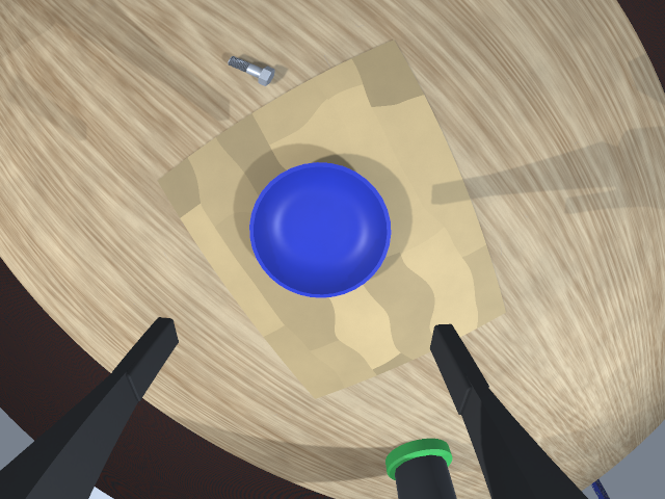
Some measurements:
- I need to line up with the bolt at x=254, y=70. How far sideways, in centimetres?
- 4.2 centimetres to the left
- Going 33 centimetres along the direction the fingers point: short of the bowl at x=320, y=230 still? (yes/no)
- no
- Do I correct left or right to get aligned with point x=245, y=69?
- left
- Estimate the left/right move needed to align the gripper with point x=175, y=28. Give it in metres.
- 0.111 metres to the left
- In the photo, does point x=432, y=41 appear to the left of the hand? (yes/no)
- no
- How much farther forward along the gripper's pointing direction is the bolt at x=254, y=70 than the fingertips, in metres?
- 0.127 metres
